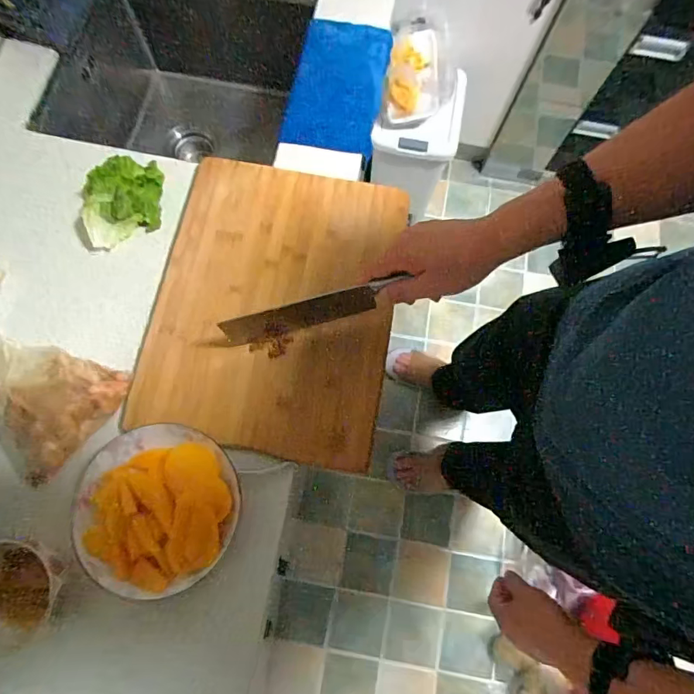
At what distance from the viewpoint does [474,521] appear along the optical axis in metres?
1.305

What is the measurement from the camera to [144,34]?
0.879 metres

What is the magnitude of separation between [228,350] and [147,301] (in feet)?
0.449

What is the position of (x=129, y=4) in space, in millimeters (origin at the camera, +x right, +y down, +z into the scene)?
(-412, -647, 842)

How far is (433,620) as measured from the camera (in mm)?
1209

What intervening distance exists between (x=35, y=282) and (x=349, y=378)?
447mm

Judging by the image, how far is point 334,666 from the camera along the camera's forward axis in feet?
3.895

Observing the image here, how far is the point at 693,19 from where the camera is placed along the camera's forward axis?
0.991 m

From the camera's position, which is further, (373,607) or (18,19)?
(373,607)

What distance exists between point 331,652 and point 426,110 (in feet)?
4.633

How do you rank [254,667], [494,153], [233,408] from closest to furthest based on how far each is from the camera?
[233,408] < [254,667] < [494,153]

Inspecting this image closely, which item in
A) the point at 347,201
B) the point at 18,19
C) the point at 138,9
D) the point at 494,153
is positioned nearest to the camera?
the point at 347,201

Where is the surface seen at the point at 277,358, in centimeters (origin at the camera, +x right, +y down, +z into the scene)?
(-8.6, 1.4, 55.0)

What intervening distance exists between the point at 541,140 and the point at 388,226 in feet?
4.525

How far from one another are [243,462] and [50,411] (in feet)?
0.720

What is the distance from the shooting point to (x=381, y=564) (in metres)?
1.269

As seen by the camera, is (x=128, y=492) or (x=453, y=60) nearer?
(x=128, y=492)

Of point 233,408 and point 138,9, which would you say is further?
point 138,9

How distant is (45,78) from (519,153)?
59.54 inches

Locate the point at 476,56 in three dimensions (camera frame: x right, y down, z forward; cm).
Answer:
(33.8, -75.8, 116.3)

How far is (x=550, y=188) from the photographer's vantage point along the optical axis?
1.393 ft

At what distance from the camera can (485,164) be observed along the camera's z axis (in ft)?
5.217

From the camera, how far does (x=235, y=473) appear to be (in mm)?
510
